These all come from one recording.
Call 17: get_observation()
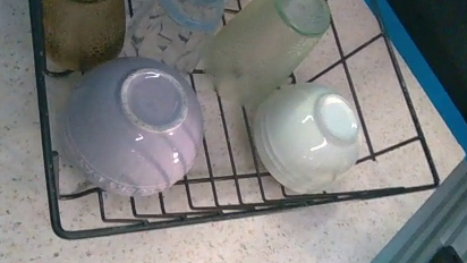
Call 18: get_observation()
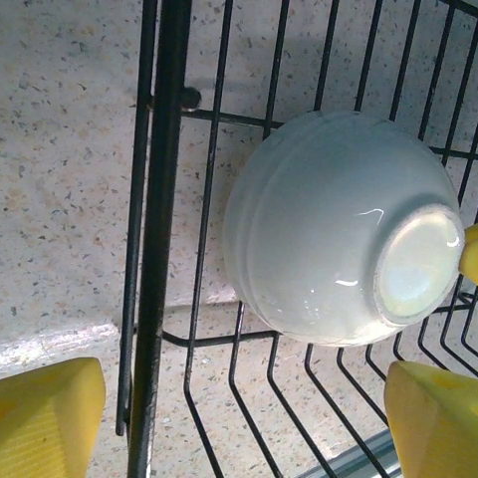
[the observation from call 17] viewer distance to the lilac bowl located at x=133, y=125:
31 centimetres
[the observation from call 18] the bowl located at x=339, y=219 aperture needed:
10 centimetres
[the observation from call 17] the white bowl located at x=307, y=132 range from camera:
40 centimetres
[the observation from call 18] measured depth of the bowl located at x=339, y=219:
14 centimetres
